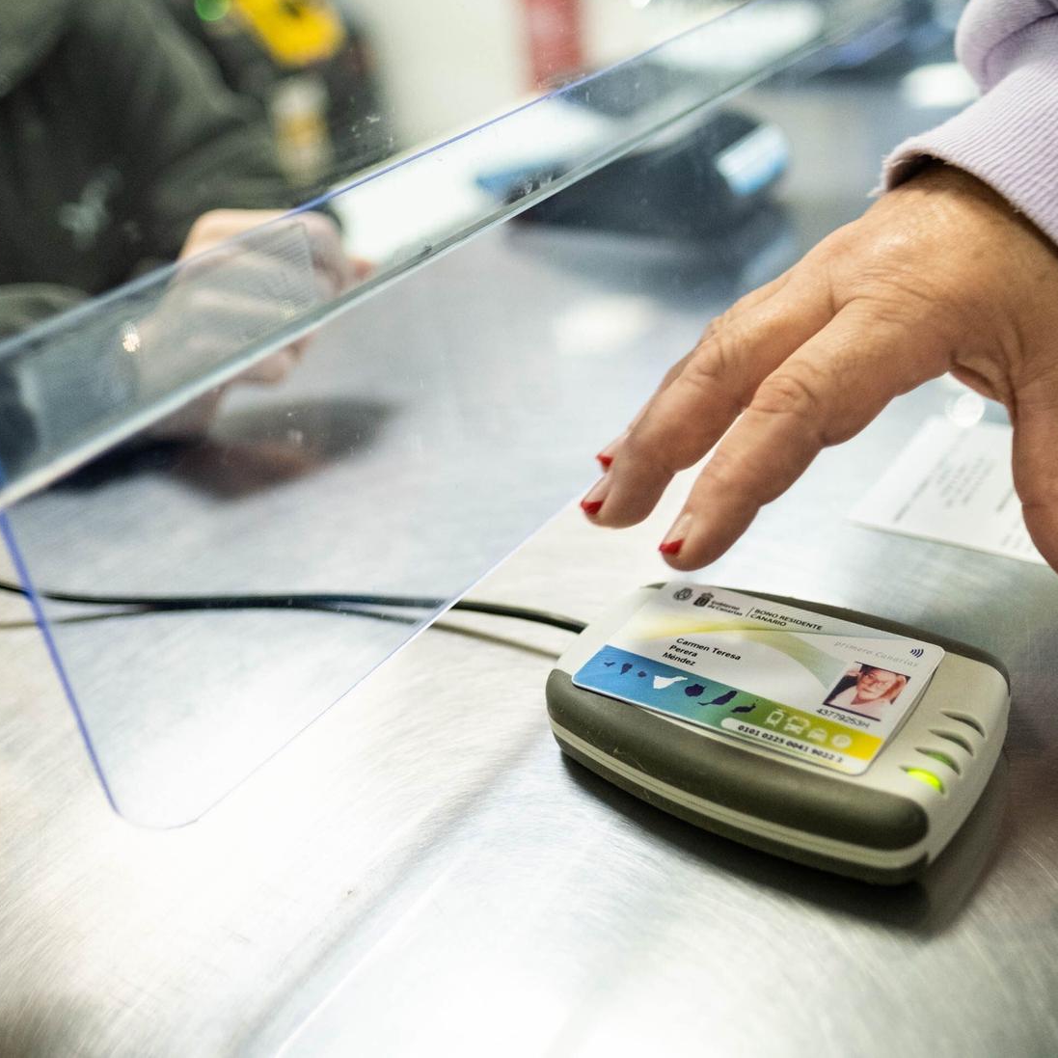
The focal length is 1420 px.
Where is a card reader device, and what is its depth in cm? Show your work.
Pixel: (782, 724)
Edge pixels: (551, 674), (990, 771)
Span in the image = sqrt((990 - 551)^2 + (771 - 674)^2) = 450 px
Physical span: about 10.6 cm
Depth = focal length * physical span / span in the image = 1420 * 10.6 / 450 = 33.4 cm
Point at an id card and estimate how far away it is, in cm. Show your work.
Pixel: (763, 672)
Edge pixels: (605, 645), (913, 699)
Span in the image = sqrt((913 - 605)^2 + (699 - 645)^2) = 313 px
Physical span: about 7.7 cm
Depth = focal length * physical span / span in the image = 1420 * 7.7 / 313 = 34.9 cm
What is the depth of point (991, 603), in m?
0.412
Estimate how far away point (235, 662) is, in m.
0.396
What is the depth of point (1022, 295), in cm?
36.6
